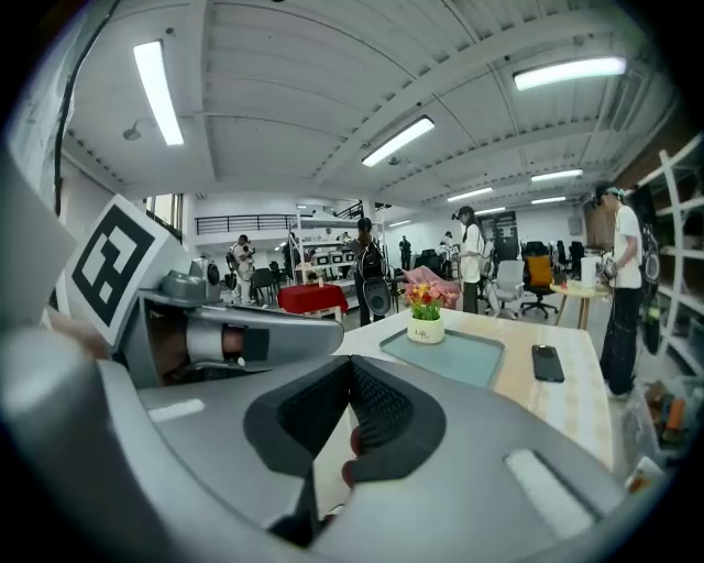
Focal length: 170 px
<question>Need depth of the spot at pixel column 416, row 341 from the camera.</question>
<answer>approx. 52.7 cm</answer>
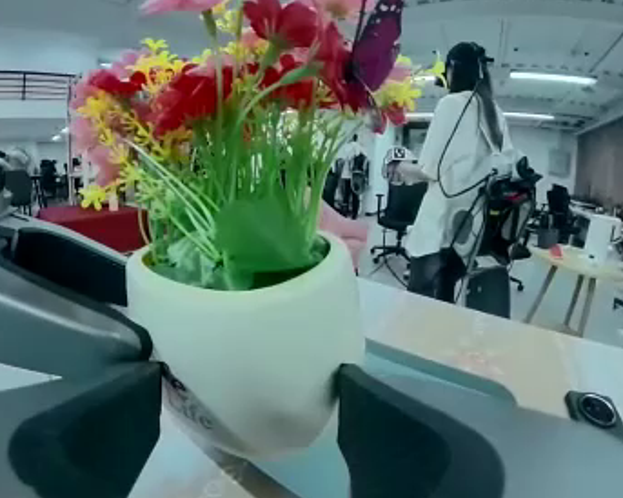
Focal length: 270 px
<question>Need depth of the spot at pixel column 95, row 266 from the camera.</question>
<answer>approx. 13.6 cm</answer>
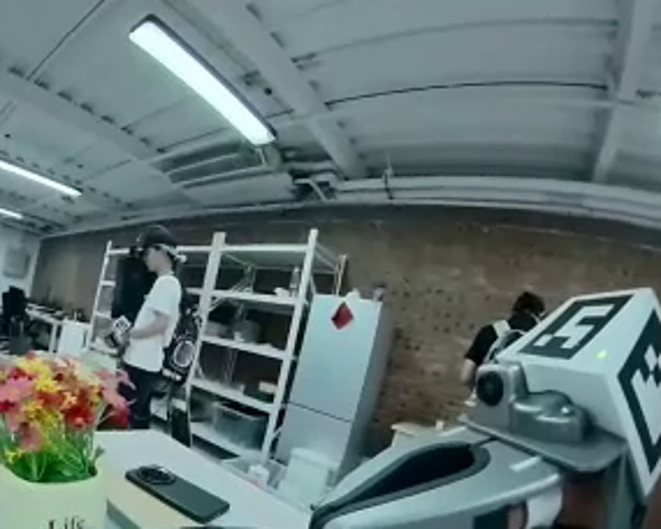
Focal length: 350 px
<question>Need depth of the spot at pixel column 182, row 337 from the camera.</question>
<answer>approx. 159.6 cm</answer>
